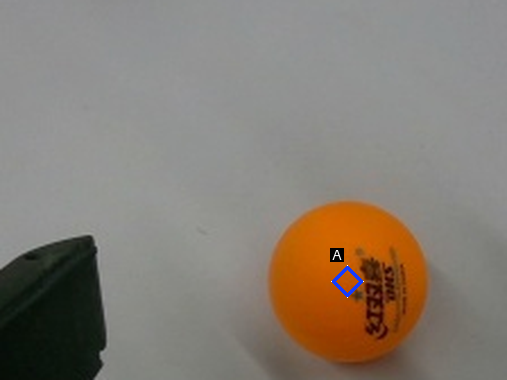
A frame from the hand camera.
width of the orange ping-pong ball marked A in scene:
4 cm
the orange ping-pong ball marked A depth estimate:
11 cm
